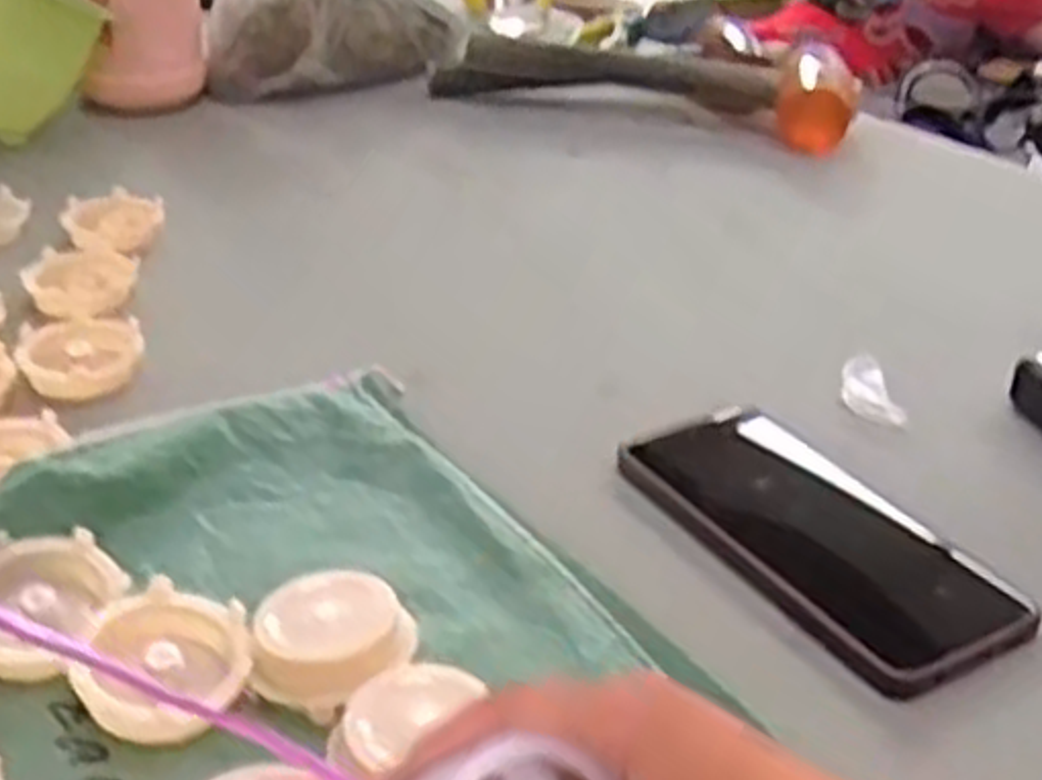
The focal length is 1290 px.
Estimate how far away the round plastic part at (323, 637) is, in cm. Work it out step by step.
Edge pixels: (251, 647), (417, 647)
True size ≈ 5.7 cm
Size in the image = 417 - 251 = 166 px
Depth = focal length * true size / size in the image = 1290 * 5.7 / 166 = 44.3 cm
